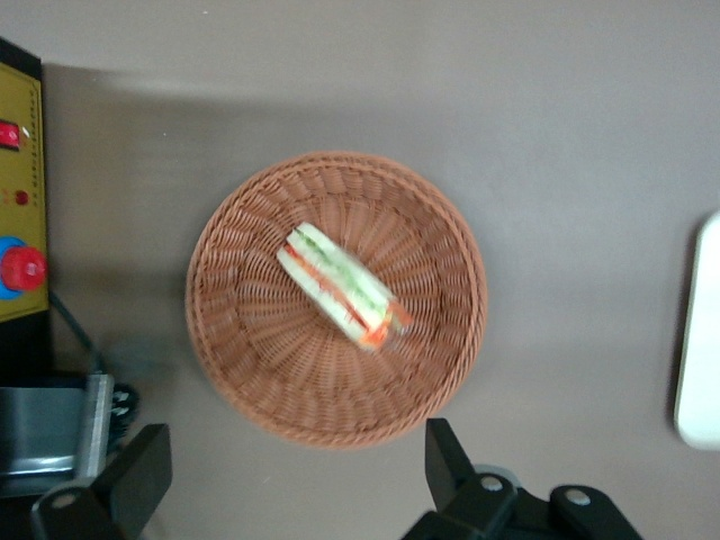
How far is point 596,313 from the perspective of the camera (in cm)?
48.9

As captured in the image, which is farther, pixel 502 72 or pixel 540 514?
pixel 502 72

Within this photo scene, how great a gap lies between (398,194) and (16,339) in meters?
0.396

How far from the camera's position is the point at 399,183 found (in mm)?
414

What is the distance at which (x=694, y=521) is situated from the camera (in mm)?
521

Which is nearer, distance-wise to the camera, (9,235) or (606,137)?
(9,235)

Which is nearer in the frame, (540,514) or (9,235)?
(540,514)

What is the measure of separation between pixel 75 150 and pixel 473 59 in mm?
427

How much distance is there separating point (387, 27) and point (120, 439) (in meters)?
0.530

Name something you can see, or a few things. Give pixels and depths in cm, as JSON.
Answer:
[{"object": "wedge sandwich", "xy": [341, 286], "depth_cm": 37.4}, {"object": "round reddish-brown wicker basket", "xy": [246, 371], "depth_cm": 45.9}]

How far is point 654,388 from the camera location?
0.501 metres

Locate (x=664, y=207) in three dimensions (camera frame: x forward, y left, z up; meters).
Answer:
(0.477, -0.331, 0.075)

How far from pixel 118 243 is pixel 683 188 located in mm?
617

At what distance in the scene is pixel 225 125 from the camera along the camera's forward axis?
0.456m

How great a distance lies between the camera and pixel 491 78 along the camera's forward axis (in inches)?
17.98

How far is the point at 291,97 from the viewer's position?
17.87 inches

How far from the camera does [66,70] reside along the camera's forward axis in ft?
1.463

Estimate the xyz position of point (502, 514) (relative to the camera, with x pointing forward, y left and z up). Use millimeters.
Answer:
(95, -30, -52)
